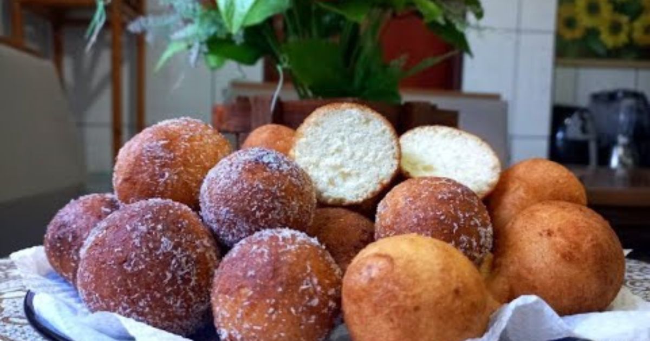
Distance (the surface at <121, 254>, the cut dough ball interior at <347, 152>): 126 millimetres.
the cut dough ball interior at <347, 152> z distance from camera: 486 millimetres.
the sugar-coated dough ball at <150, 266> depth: 407 millimetres.
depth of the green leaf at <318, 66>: 673 millimetres.
